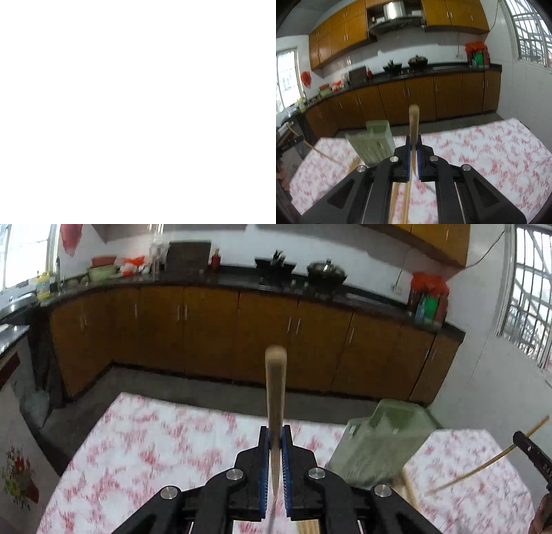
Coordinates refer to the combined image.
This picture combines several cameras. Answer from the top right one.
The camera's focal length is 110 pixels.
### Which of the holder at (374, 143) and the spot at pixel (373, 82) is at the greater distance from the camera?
The spot at pixel (373, 82).

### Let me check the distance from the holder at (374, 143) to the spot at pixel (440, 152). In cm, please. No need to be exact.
23 centimeters.

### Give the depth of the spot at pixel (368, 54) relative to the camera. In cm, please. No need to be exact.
170 centimeters.

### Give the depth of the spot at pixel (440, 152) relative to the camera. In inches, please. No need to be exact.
14 inches.

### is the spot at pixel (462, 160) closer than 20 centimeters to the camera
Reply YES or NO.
NO.

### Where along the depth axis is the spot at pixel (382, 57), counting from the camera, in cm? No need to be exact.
173 centimeters.

